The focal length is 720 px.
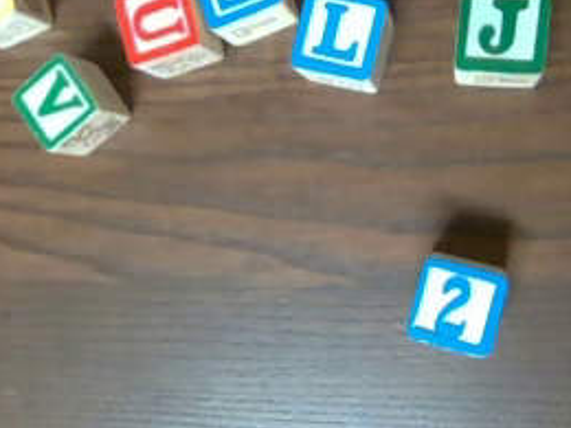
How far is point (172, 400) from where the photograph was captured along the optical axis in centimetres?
30.8

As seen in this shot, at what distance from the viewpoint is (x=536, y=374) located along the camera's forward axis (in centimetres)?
27.1

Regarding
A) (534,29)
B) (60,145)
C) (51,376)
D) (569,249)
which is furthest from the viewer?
(51,376)

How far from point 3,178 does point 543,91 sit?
0.236m

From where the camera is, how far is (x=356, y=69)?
0.839 ft

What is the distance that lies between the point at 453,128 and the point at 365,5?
0.060 meters

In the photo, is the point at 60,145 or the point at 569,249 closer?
the point at 569,249

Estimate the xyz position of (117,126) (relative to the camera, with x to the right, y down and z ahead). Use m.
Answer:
(-0.072, -0.038, 0.308)

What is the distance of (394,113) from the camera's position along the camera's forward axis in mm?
283

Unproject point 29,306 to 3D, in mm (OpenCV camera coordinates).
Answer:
(-117, 42, 324)

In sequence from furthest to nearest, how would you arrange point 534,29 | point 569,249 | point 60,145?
point 60,145
point 569,249
point 534,29

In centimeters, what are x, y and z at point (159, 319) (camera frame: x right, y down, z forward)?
(-5.5, 4.6, 30.9)

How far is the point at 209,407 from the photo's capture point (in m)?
0.304

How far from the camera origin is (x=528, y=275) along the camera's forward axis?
27.2cm

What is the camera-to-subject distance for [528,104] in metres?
0.271

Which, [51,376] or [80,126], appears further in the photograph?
[51,376]

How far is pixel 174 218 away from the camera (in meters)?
0.306

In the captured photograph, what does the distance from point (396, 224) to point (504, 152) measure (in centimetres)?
5.0

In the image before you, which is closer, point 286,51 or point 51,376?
point 286,51

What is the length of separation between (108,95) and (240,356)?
0.122 metres

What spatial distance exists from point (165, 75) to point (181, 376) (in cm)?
12.8

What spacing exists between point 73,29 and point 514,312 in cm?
22.2

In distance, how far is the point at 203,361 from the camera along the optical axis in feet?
0.999
